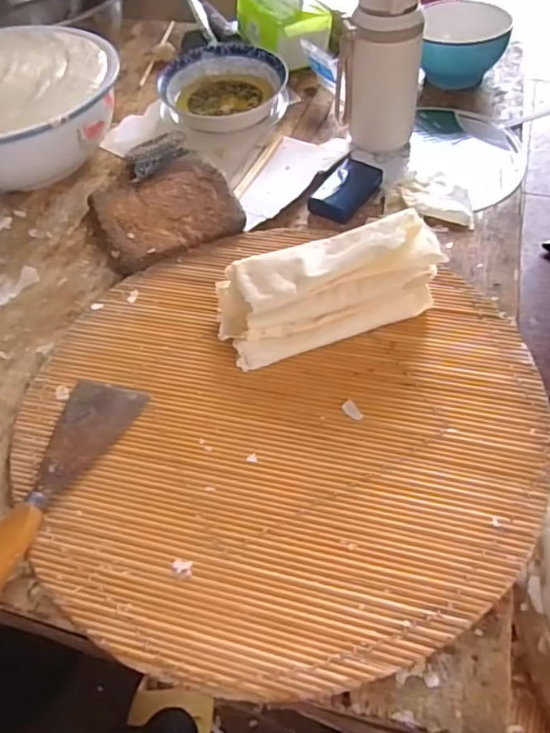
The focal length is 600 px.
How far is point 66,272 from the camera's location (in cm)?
65.1

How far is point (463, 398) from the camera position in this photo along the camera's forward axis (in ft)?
1.634

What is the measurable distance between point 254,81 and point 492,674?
2.480ft

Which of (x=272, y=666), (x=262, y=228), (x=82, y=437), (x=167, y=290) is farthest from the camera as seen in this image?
(x=262, y=228)

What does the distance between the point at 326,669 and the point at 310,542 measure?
0.080m

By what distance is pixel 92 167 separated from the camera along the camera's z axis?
30.26 inches

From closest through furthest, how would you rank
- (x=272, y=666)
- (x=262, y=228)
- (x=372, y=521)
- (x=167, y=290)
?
(x=272, y=666) < (x=372, y=521) < (x=167, y=290) < (x=262, y=228)

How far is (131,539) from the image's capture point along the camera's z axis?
450mm

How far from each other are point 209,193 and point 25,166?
218mm

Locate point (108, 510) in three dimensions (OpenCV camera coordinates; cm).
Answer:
(-12.4, 10.5, 46.4)

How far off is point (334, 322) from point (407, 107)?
13.63 inches

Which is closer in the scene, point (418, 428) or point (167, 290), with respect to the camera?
point (418, 428)

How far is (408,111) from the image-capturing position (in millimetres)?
719

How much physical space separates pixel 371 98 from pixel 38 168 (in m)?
0.400

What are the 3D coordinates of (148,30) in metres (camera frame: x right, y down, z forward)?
(-0.218, -0.579, 0.997)

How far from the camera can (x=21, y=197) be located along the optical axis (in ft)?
2.402

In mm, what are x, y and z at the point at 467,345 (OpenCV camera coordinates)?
(170, -20, 530)

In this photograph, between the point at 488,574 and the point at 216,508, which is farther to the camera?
the point at 216,508

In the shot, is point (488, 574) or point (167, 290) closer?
point (488, 574)

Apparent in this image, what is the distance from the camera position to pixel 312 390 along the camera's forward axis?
516 mm

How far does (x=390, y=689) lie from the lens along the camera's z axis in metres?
0.387

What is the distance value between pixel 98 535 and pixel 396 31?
0.580m

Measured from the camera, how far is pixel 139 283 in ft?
2.028
